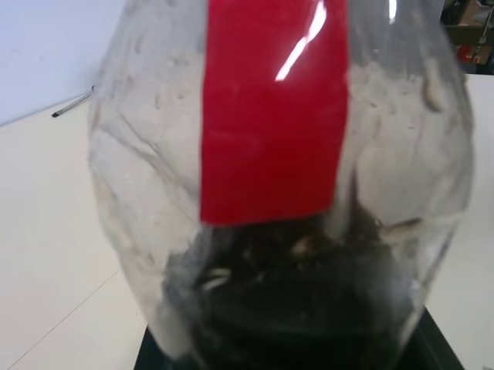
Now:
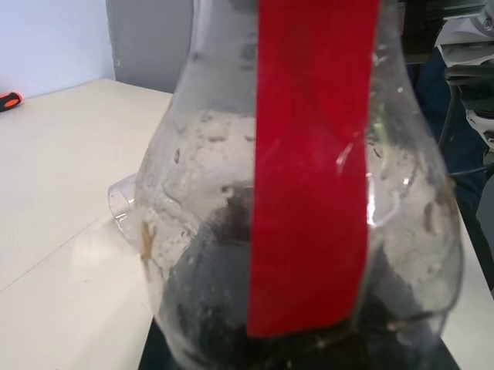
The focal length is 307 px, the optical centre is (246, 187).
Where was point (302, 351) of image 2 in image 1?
on the gripper
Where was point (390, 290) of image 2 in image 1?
on the gripper
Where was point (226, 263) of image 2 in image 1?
on the gripper
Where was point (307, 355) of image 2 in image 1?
on the gripper
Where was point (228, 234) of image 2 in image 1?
on the gripper
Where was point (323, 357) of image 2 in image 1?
on the gripper
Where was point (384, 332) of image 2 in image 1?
on the gripper
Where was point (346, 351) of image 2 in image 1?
on the gripper
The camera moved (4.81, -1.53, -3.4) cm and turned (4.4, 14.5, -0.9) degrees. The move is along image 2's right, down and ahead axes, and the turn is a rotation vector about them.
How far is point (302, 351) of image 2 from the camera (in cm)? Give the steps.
In image 1: it moves with the camera, so can't triangulate
Depth by eye ~ 6.5 cm
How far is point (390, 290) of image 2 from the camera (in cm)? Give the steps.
In image 1: it moves with the camera, so can't triangulate
Depth by eye ~ 10.3 cm
